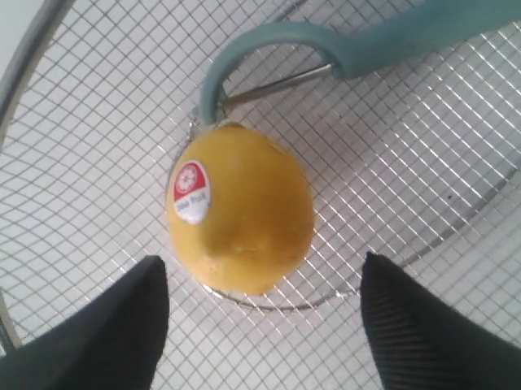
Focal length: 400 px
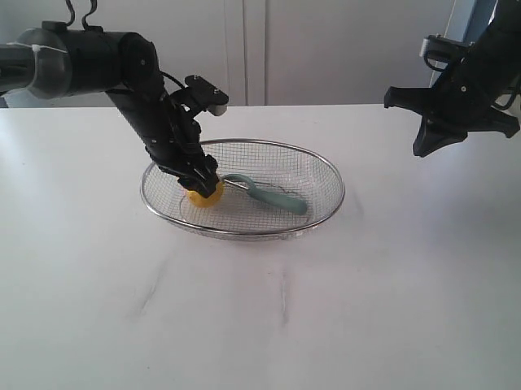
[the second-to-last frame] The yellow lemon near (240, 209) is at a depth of thirteen centimetres.
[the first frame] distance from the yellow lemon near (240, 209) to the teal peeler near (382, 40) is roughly ten centimetres
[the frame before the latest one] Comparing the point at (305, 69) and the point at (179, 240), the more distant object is the point at (305, 69).
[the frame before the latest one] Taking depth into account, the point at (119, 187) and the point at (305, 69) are ten centimetres apart.
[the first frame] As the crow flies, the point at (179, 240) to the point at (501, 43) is seventeen centimetres.
